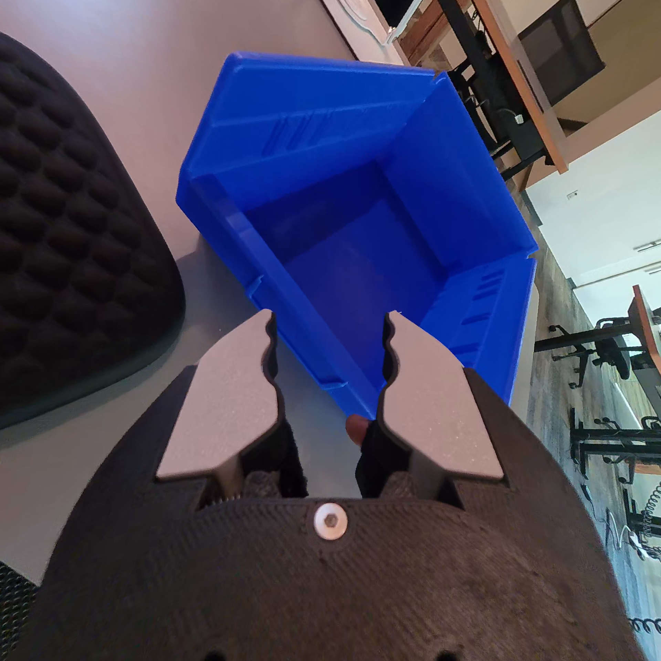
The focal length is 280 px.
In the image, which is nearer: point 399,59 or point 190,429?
point 190,429

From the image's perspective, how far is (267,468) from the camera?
75 mm

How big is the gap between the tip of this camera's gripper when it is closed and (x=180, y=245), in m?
0.109

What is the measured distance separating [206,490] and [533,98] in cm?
178.6

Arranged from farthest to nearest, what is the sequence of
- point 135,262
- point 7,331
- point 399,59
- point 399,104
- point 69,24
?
1. point 399,59
2. point 399,104
3. point 69,24
4. point 135,262
5. point 7,331

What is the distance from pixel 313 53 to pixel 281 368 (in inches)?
15.08

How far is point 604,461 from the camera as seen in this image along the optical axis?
2.835 metres

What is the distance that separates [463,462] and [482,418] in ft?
0.053

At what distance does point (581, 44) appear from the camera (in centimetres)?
154.6

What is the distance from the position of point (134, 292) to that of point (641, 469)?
473.3 centimetres

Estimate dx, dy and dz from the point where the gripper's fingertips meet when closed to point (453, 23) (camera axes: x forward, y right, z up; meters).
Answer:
(1.105, 0.556, 1.374)

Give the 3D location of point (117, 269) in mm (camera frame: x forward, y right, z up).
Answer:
(136, -104, 30)

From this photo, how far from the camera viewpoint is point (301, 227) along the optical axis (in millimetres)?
240

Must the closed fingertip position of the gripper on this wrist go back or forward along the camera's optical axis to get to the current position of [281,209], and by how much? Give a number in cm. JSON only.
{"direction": "forward", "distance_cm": 8.6}

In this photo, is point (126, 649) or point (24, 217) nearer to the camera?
point (126, 649)

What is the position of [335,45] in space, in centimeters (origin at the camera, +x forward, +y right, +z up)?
(37.0, 0.7, 38.1)

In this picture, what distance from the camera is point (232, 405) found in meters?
0.077

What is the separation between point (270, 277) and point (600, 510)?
145.02 inches

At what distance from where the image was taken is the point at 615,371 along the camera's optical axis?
4.267 meters

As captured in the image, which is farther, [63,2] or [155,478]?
[63,2]

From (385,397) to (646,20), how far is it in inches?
293.92

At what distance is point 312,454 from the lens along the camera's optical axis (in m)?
0.192

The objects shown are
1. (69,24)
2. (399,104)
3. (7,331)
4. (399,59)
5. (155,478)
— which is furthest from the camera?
(399,59)

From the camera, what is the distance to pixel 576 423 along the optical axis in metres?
2.598

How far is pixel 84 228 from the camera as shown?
0.132 metres

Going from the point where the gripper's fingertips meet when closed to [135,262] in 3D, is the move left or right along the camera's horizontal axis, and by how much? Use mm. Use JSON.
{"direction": "left", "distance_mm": 98}

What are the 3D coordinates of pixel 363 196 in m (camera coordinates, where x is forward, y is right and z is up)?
(0.310, 0.037, 0.150)
